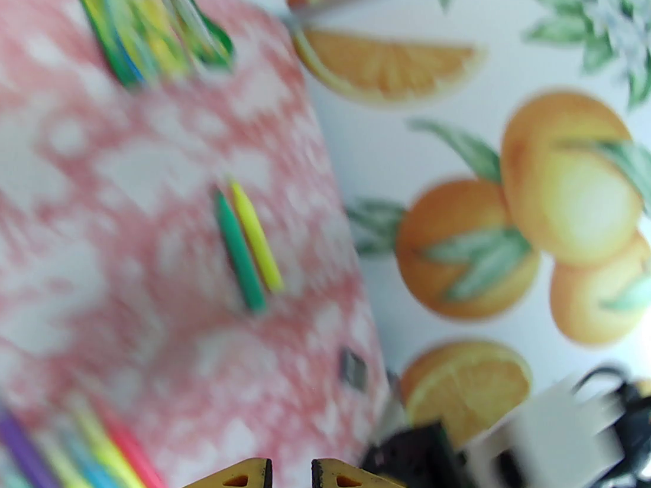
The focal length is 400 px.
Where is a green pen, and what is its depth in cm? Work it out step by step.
Pixel: (250, 284)
Edge pixels: (216, 190), (260, 311)
Span in the image = sqrt((260 - 216)**2 + (311 - 190)**2) = 129 px
True span ~ 11.9 cm
Depth = focal length * true span / span in the image = 400 * 11.9 / 129 = 36.9 cm
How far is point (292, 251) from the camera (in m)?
0.468
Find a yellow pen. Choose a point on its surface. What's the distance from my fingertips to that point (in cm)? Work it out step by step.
Where the fingertips would meet: at (269, 461), depth ~ 9.2 cm
Yellow pen: at (250, 223), depth ~ 37.9 cm
Forward = object depth - fingertip depth = 37.9 - 9.2 = 28.7 cm
Right of the fingertips ~ -3.2 cm
Down from the fingertips ~ -9.7 cm
Straight-line distance = sqrt(forward**2 + right**2 + down**2) = sqrt(28.7**2 + (-3.2)**2 + (-9.7)**2) = 30.5 cm
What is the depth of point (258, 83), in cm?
46.7
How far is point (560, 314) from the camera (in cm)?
60.4
